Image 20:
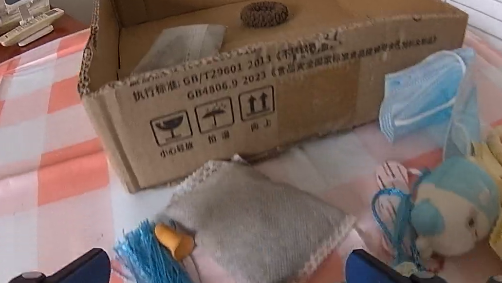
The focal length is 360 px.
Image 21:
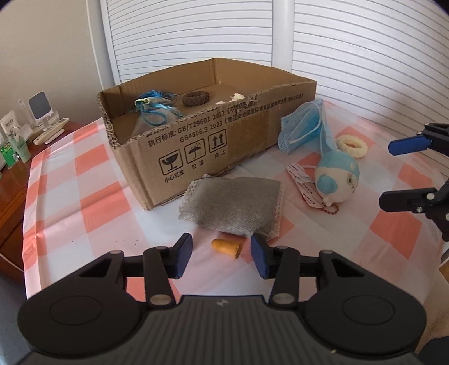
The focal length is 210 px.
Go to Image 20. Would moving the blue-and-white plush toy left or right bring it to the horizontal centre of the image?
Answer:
left
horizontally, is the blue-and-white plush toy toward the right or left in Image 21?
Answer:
right
